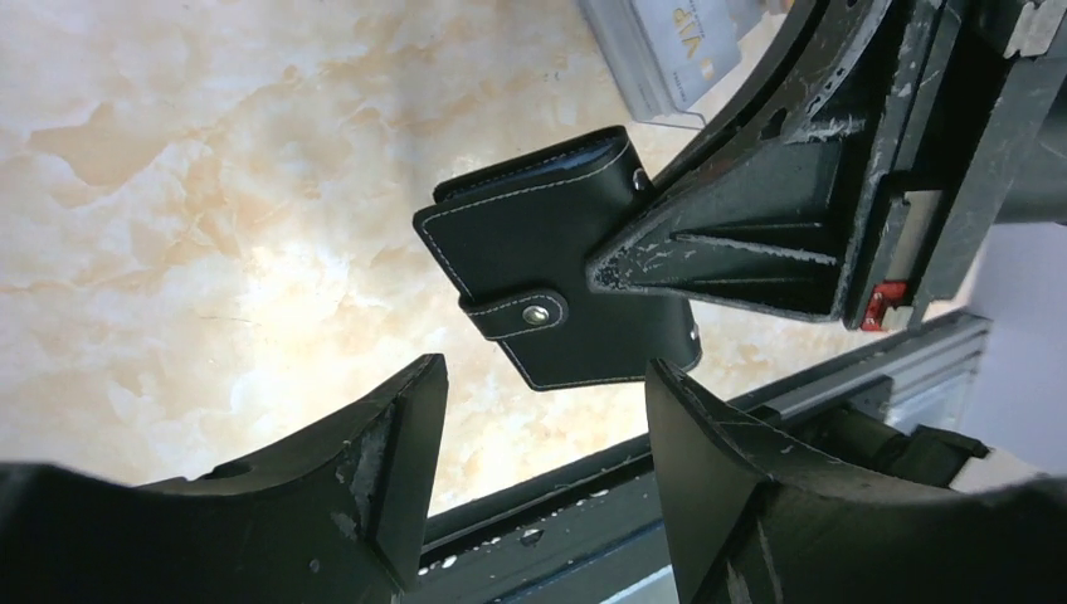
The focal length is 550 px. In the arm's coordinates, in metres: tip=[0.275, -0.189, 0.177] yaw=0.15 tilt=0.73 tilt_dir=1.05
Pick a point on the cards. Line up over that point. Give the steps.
Cards: pixel (686, 38)
Where the gripper would land: (389, 252)
Error right in the image ~ 0.161 m
Error up in the image ~ 0.110 m
Image right, in the arm's axes = (cos(yaw), sin(yaw)) = (cos(0.15), sin(0.15)) = (0.989, 0.149)
Image up, in the arm's axes = (-sin(yaw), cos(yaw)) = (-0.149, 0.989)
Move = error right * image right + error up * image up = 0.161 * (0.989, 0.149) + 0.110 * (-0.149, 0.989) = (0.143, 0.133) m
Goal = tip + move = (0.275, -0.189) + (0.143, 0.133) = (0.418, -0.056) m
Distance to move = sqrt(0.143**2 + 0.133**2) = 0.195 m
Lined up before the move (within 0.02 m)? 0.195 >= 0.02, so no
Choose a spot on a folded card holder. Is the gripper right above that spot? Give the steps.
Folded card holder: pixel (541, 271)
Where the gripper would land: (389, 252)
Error right in the image ~ 0.025 m
Error up in the image ~ 0.015 m (measured parallel to the ground, though from here the point appears below the landing spot)
Image right, in the arm's axes = (cos(yaw), sin(yaw)) = (cos(0.15), sin(0.15)) = (0.989, 0.149)
Image up, in the arm's axes = (-sin(yaw), cos(yaw)) = (-0.149, 0.989)
Move = error right * image right + error up * image up = 0.025 * (0.989, 0.149) + 0.015 * (-0.149, 0.989) = (0.022, 0.019) m
Goal = tip + move = (0.275, -0.189) + (0.022, 0.019) = (0.297, -0.170) m
Distance to move = sqrt(0.022**2 + 0.019**2) = 0.029 m
Lined up (within 0.02 m)? 0.029 >= 0.02, so no
